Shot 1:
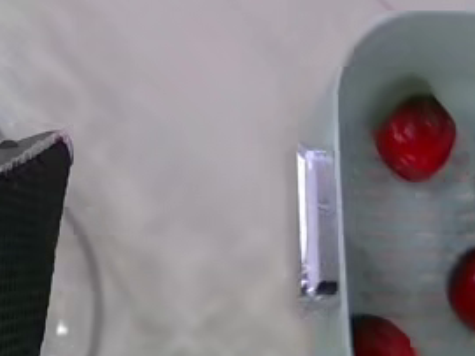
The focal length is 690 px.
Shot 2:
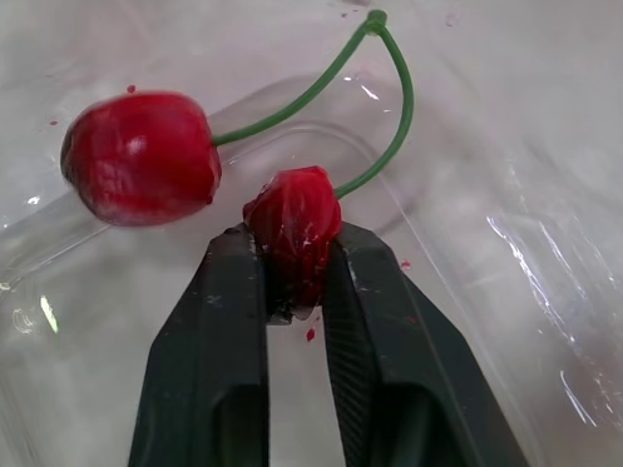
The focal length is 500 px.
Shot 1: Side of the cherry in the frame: right.
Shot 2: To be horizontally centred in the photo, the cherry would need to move right.
